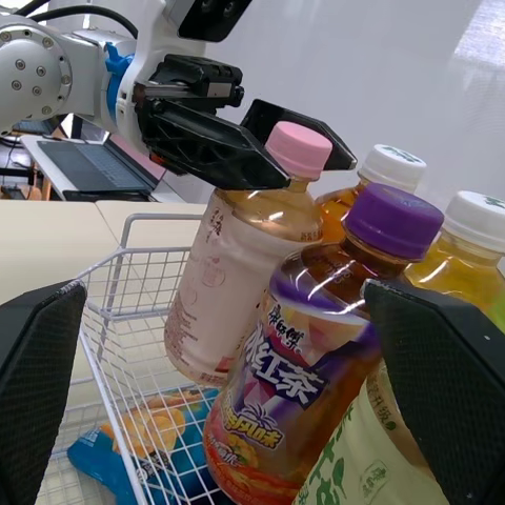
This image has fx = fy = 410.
depth at the yellow bottle located at (484, 228) ... 17 centimeters.
distance from camera to the cap located at (398, 223) ... 14 centimeters.
gripper opening for the cap located at (398, 223) ... 3 centimeters.
